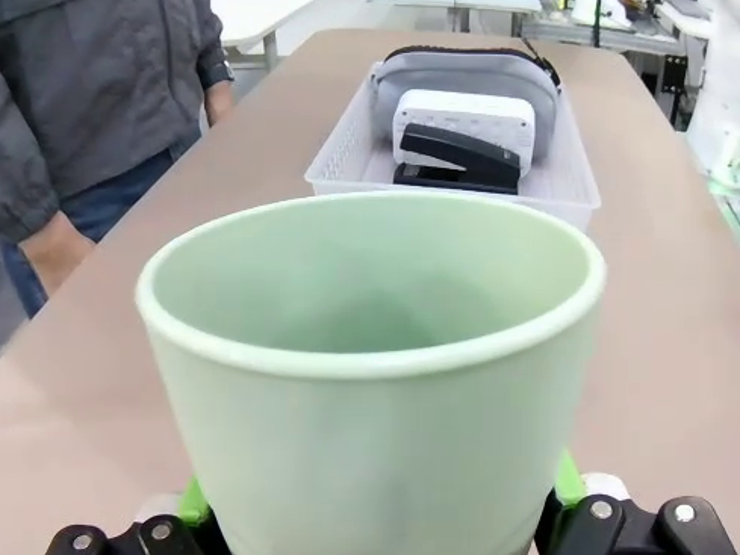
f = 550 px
depth to the spot at pixel (x=494, y=415): 6.9cm
camera range to the spot at pixel (x=686, y=209): 49.3cm
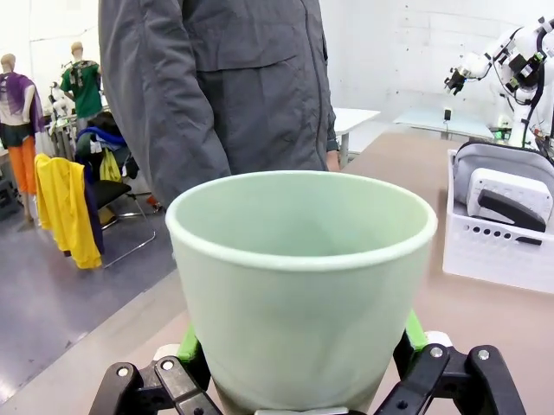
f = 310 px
depth to the spot at pixel (x=445, y=98): 289.9cm
camera range to the spot at pixel (x=479, y=338): 22.3cm
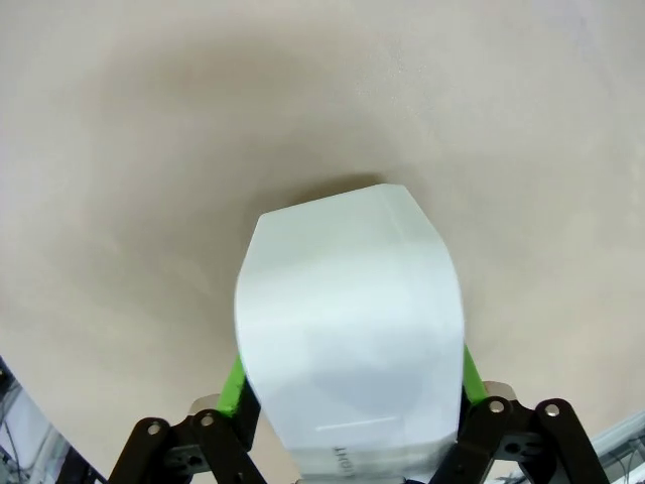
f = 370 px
depth to the spot at pixel (x=373, y=253): 8.1cm
camera range to the spot at pixel (x=508, y=306): 16.4cm
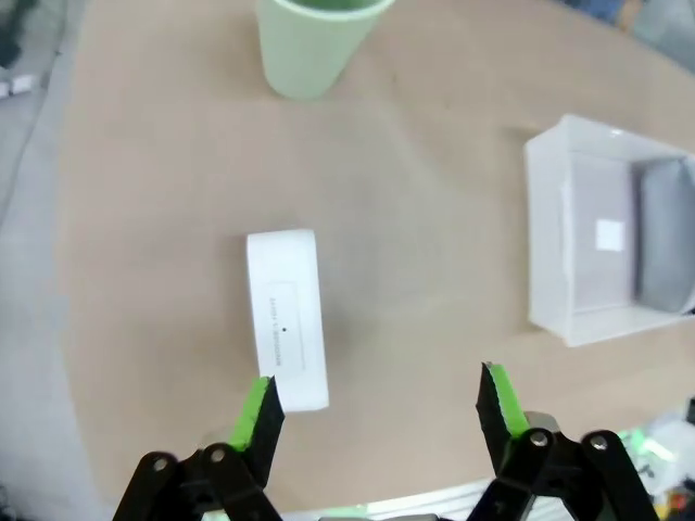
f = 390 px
depth to the spot at pixel (x=236, y=81): 32.0cm
camera range to the spot at pixel (x=580, y=319): 38.7cm
